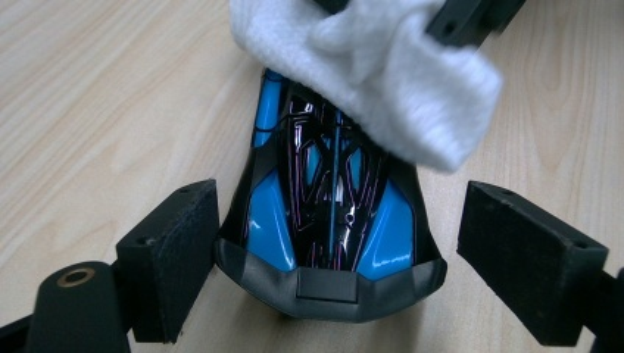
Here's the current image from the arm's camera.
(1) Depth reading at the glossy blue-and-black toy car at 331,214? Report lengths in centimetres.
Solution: 10.1
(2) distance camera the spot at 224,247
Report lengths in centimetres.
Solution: 8.2
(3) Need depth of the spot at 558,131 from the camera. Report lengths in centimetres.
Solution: 15.6
